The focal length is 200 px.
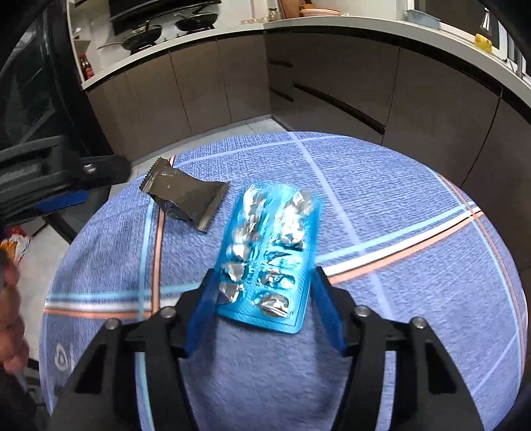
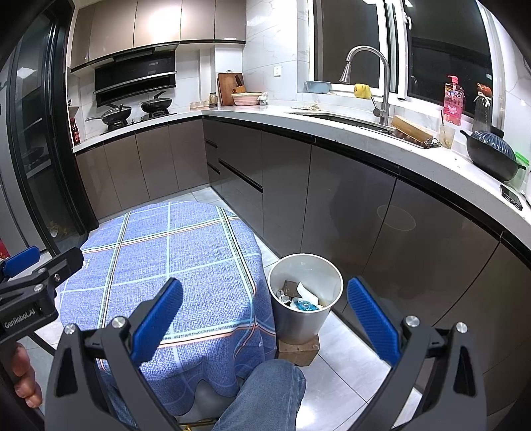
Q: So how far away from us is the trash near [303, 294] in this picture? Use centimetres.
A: approx. 57.9 centimeters
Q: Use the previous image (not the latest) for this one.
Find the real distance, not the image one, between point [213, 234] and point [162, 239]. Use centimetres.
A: approx. 4.3 centimeters
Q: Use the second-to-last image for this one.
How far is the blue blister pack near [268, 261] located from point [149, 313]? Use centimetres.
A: approx. 8.8 centimeters
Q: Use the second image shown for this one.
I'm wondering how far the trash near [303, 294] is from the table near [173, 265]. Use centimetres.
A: approx. 38.1 centimeters
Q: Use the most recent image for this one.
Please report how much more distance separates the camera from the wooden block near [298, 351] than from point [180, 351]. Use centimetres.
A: approx. 28.7 centimeters
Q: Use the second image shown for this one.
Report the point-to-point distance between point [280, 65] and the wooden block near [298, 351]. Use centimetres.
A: approx. 181.8 centimeters
